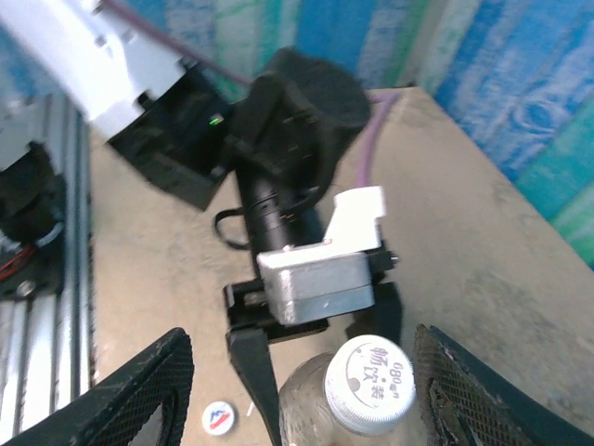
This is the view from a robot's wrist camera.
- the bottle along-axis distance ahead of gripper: 1 cm.
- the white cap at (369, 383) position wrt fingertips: 2 cm right, 3 cm down, 1 cm forward.
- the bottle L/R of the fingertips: Right.
